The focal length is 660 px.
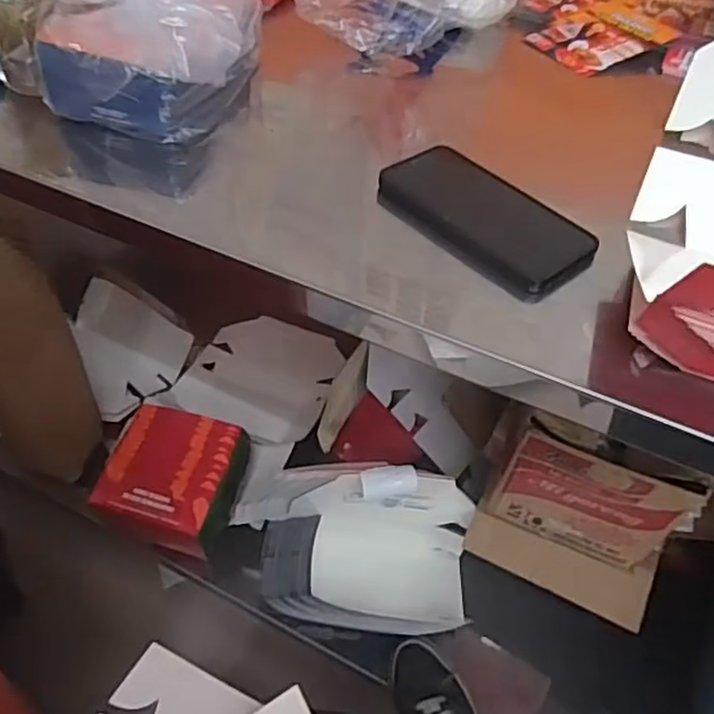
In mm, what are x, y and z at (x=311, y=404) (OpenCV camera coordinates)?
(-83, 84, 1216)

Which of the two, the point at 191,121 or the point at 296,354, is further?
the point at 296,354

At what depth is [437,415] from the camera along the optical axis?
1122 mm

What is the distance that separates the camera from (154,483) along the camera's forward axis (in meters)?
1.00

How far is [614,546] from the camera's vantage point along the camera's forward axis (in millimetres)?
852

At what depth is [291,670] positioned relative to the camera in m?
1.07

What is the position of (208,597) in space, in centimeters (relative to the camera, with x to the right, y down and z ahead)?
(-24.6, 39.5, 113.8)

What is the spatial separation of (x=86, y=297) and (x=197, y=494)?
1.634 ft

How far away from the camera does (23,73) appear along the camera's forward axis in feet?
1.76

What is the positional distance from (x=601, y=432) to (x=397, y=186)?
0.36 meters

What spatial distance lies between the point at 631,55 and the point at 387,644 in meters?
0.89

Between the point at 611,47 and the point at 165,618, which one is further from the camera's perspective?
the point at 165,618

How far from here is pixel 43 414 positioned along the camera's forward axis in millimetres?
1045

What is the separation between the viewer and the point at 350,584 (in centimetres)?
100.7

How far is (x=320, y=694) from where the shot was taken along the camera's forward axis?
1.05 meters

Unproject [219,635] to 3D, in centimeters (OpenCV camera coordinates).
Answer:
(-22.2, 44.5, 111.3)

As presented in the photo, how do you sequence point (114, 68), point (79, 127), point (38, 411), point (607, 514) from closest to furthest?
1. point (114, 68)
2. point (79, 127)
3. point (607, 514)
4. point (38, 411)

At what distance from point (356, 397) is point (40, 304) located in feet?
1.62

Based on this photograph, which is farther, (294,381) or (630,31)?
(294,381)

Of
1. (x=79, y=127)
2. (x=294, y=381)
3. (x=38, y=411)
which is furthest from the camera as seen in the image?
(x=294, y=381)

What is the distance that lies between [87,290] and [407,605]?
0.80 metres

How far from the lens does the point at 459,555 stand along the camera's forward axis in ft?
3.39

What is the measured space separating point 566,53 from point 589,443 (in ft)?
1.40
